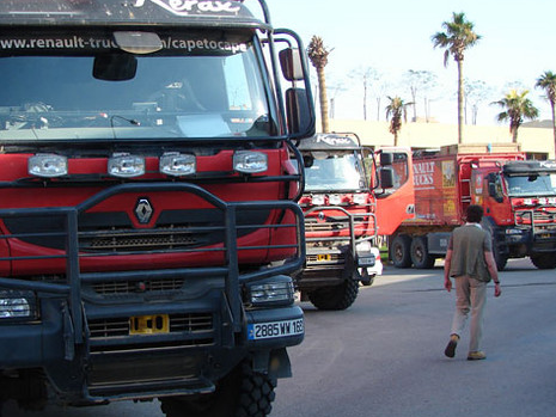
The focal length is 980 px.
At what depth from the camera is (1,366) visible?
5.88 meters

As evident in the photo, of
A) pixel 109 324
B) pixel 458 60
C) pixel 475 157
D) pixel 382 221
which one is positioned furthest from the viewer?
pixel 458 60

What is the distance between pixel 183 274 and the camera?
249 inches

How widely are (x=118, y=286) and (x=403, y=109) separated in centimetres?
5570

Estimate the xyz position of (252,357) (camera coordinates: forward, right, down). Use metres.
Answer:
(6.82, -0.17, 1.03)

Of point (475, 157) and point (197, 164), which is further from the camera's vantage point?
point (475, 157)

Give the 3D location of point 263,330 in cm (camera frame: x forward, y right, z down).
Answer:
(649, -10, 80)

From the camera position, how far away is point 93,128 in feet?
20.9

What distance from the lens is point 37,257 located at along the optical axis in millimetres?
6015

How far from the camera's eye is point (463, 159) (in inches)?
1129

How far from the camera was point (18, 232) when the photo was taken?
6.04m

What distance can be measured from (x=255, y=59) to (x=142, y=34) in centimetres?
84

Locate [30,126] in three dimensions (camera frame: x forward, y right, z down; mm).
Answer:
(6274, -1596, -532)

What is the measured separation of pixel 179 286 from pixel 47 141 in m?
1.27

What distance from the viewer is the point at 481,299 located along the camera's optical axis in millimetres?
11553

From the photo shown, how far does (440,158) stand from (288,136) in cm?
2325

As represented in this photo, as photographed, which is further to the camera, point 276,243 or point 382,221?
point 382,221

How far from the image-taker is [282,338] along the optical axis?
6596 millimetres

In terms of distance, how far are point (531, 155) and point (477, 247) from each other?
6289 centimetres

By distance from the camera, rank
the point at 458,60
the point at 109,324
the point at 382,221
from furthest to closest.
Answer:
the point at 458,60
the point at 382,221
the point at 109,324

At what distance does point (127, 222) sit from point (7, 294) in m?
0.87

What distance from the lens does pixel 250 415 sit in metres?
7.21

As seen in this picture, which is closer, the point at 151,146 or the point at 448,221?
the point at 151,146
